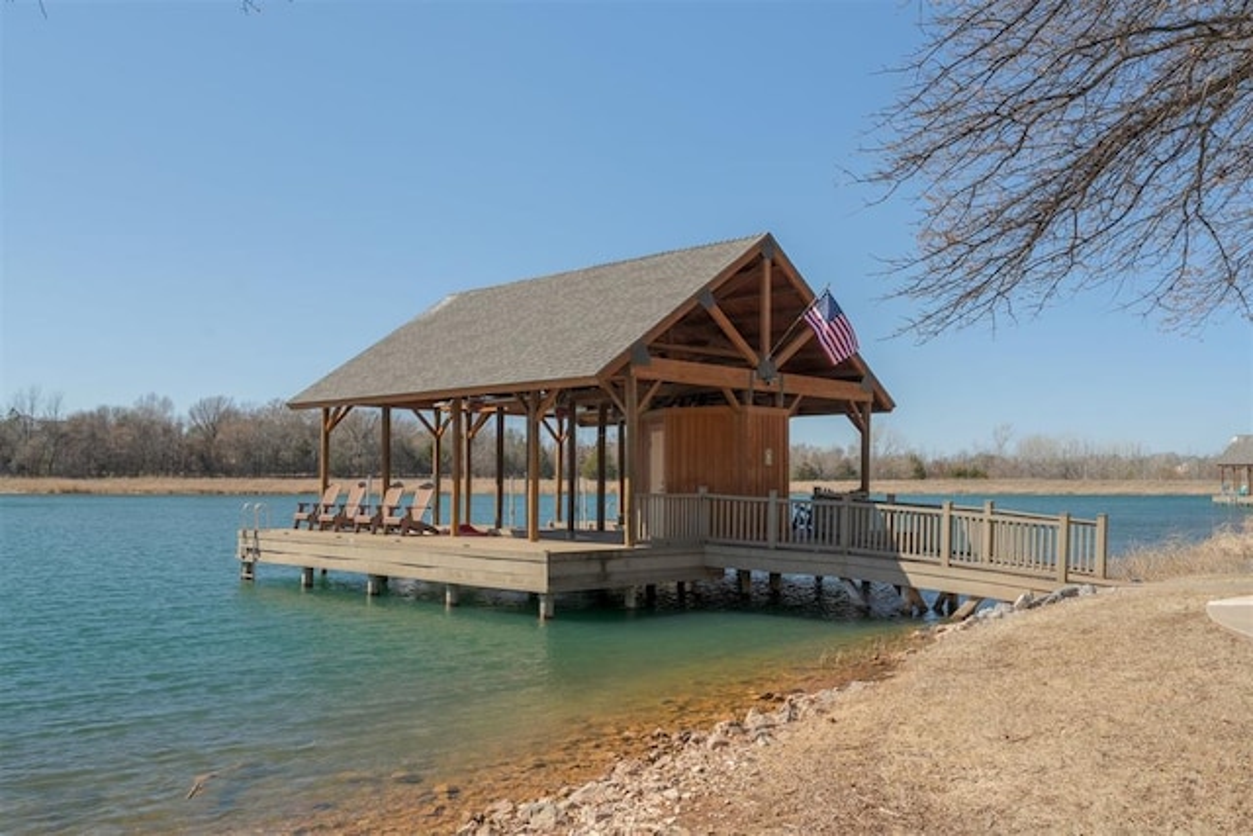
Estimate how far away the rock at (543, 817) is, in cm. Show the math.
Endpoints: (529, 830), (556, 804)
True span ≈ 25.4 cm
Span in pixels = √((556 - 529)² + (830 - 804)²) = 37 px
Focal length ≈ 1030 px
Depth = focal length × true span / span in pixels = 1030 × 25.4 / 37 = 707.1 cm
